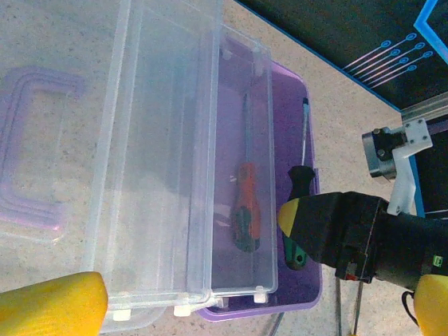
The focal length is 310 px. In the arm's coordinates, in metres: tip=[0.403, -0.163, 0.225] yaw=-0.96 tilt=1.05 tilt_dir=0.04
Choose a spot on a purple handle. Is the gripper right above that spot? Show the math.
Purple handle: pixel (10, 145)
Going straight down, the gripper lands at: (139, 288)
Gap right in the image ~ -0.065 m
Gap up in the image ~ 0.101 m
Image right, in the arm's axes = (cos(yaw), sin(yaw)) = (cos(-0.96), sin(-0.96)) = (0.574, -0.819)
Image up, in the arm's axes = (-sin(yaw), cos(yaw)) = (0.819, 0.574)
Move = gap right * image right + gap up * image up = -0.065 * (0.574, -0.819) + 0.101 * (0.819, 0.574) = (0.045, 0.111) m
Target = tip + move = (0.403, -0.163) + (0.045, 0.111) = (0.448, -0.052) m
Distance to move = sqrt(0.045**2 + 0.111**2) = 0.120 m
Lined up (within 0.02 m)? 0.120 >= 0.02, so no
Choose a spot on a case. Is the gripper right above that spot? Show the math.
Case: pixel (306, 298)
Going straight down, the gripper lands at: (139, 288)
Gap right in the image ~ 0.195 m
Gap up in the image ~ -0.009 m
Image right, in the arm's axes = (cos(yaw), sin(yaw)) = (cos(-0.96), sin(-0.96)) = (0.574, -0.819)
Image up, in the arm's axes = (-sin(yaw), cos(yaw)) = (0.819, 0.574)
Move = gap right * image right + gap up * image up = 0.195 * (0.574, -0.819) + (-0.009) * (0.819, 0.574) = (0.105, -0.165) m
Target = tip + move = (0.403, -0.163) + (0.105, -0.165) = (0.508, -0.328) m
Distance to move = sqrt(0.105**2 + (-0.165)**2) = 0.196 m
Lined up (within 0.02 m)? 0.196 >= 0.02, so no
